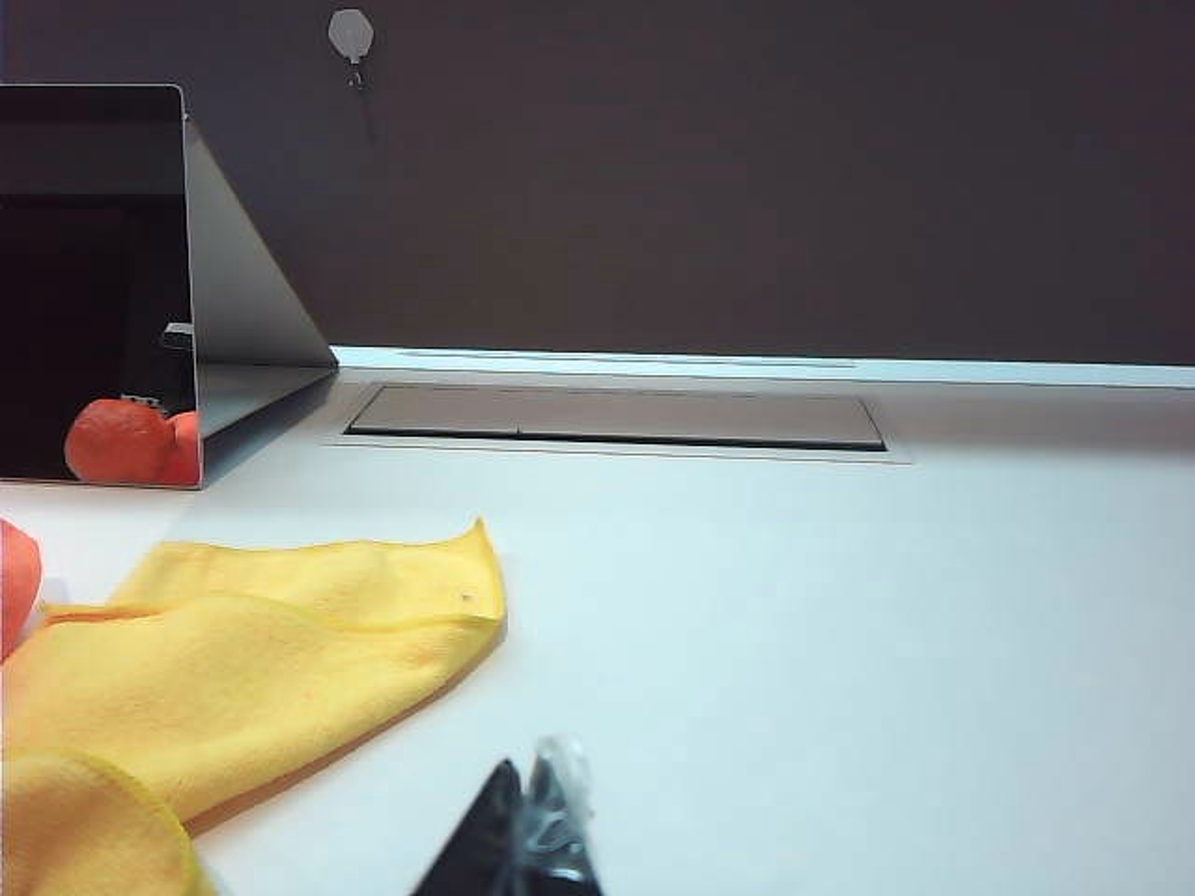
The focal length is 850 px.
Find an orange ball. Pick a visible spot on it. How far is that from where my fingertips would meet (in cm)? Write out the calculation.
Where the fingertips would meet: at (528, 775), depth ≈ 9.6 cm
Orange ball: at (118, 439), depth ≈ 51.4 cm
Forward = object depth - fingertip depth = 51.4 - 9.6 = 41.8 cm
Right of the fingertips ≈ -28.6 cm
Down from the fingertips ≈ -4.1 cm
Distance = √(forward² + right² + down²) = √(41.8² + (-28.6)² + (-4.1)²) = 50.8 cm
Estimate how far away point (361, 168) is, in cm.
63.8
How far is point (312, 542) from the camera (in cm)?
46.1
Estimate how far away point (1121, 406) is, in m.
0.645
